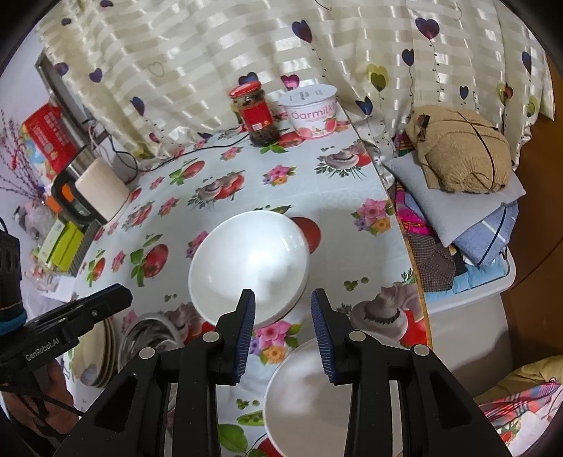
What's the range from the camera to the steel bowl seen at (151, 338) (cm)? roughly 21.5cm
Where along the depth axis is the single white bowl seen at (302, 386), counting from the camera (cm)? roughly 13.1cm
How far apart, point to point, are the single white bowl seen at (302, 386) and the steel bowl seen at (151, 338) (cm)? roughly 19.7cm
